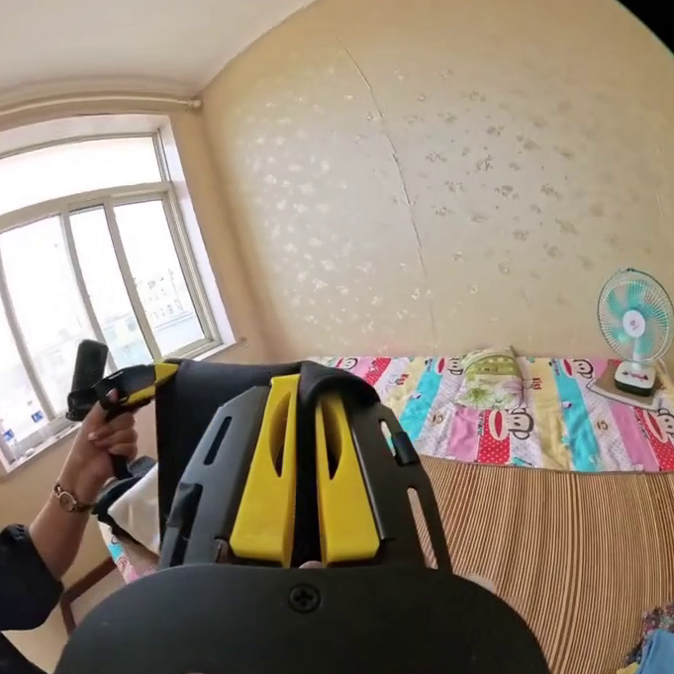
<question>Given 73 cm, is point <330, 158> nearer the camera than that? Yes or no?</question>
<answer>no</answer>
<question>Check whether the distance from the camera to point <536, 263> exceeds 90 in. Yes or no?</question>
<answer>no</answer>
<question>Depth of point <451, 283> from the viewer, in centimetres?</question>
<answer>133.9 cm</answer>
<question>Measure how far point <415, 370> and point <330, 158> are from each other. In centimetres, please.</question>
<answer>123.1 cm</answer>
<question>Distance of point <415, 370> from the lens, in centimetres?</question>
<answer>139.9 cm</answer>
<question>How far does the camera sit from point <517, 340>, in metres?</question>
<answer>1.242 m</answer>
